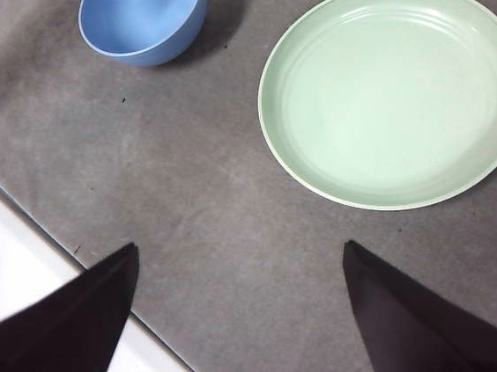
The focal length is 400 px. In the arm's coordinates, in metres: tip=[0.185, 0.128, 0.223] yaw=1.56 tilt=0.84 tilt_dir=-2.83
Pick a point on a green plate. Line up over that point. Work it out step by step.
Green plate: at (387, 90)
Spot straight below the gripper: (331, 302)
Error right in the image ≈ 0.062 m
Error up in the image ≈ 0.168 m
Image right, in the arm's axes = (cos(yaw), sin(yaw)) = (cos(1.56), sin(1.56)) = (0.011, 1.000)
Image up, in the arm's axes = (-sin(yaw), cos(yaw)) = (-1.000, 0.011)
Move = error right * image right + error up * image up = 0.062 * (0.011, 1.000) + 0.168 * (-1.000, 0.011) = (-0.167, 0.064) m
Goal = tip + move = (0.185, 0.128) + (-0.167, 0.064) = (0.018, 0.192) m
Distance to move = sqrt((-0.167)^2 + 0.064^2) = 0.179 m
Lined up already (within 0.02 m)? 0.179 >= 0.02, so no
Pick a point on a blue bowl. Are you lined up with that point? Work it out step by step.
Blue bowl: at (142, 25)
Spot straight below the gripper: (331, 302)
Error right in the image ≈ -0.176 m
Error up in the image ≈ 0.290 m
Image right, in the arm's axes = (cos(yaw), sin(yaw)) = (cos(1.56), sin(1.56)) = (0.011, 1.000)
Image up, in the arm's axes = (-sin(yaw), cos(yaw)) = (-1.000, 0.011)
Move = error right * image right + error up * image up = -0.176 * (0.011, 1.000) + 0.290 * (-1.000, 0.011) = (-0.292, -0.173) m
Goal = tip + move = (0.185, 0.128) + (-0.292, -0.173) = (-0.107, -0.045) m
Distance to move = sqrt((-0.292)^2 + (-0.173)^2) = 0.339 m
Lined up (within 0.02 m)? 0.339 >= 0.02, so no
